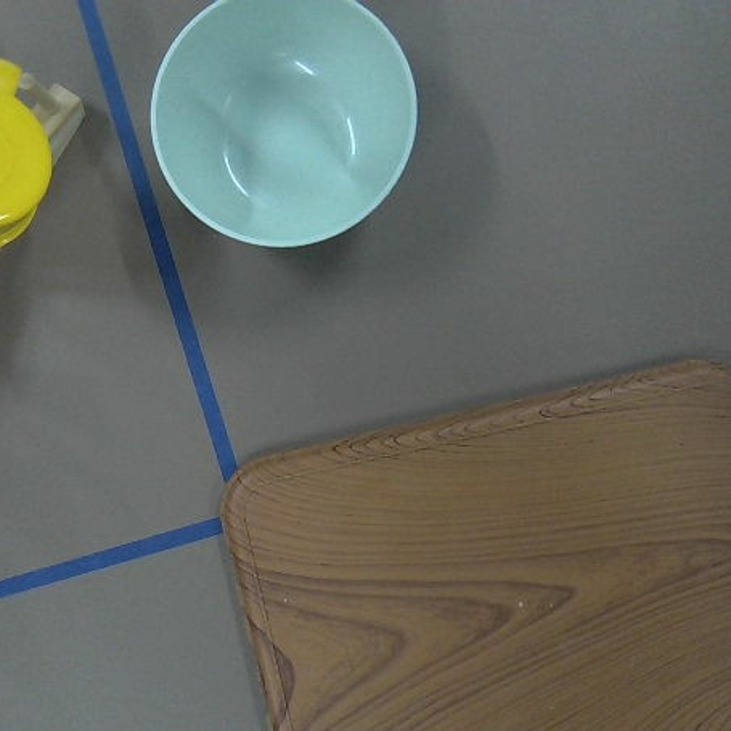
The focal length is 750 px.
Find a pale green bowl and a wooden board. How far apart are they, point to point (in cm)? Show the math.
Pale green bowl: pixel (283, 108), depth ≈ 42.2 cm
Wooden board: pixel (526, 585), depth ≈ 40.6 cm
Difference in the image plane ≈ 29.6 cm
Depth difference = 42.2 - 40.6 = 1.6 cm
Total distance = √(difference in the image plane² + depth difference²) = √(29.6² + 1.6²) = 29.6 cm
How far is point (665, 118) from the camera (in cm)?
41.8
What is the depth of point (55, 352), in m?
0.44
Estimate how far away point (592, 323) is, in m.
0.42
